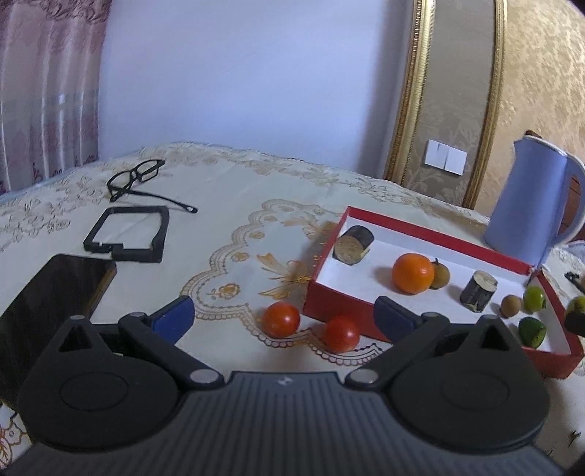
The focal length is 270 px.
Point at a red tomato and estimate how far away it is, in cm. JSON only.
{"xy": [281, 319], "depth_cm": 17.9}
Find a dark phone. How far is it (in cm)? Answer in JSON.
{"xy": [70, 286], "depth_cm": 17.0}
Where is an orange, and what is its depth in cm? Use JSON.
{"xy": [413, 271], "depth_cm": 23.7}
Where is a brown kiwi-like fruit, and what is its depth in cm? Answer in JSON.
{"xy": [441, 271], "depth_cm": 25.3}
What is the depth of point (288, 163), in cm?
65.5
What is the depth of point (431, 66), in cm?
70.2
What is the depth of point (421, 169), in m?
0.85
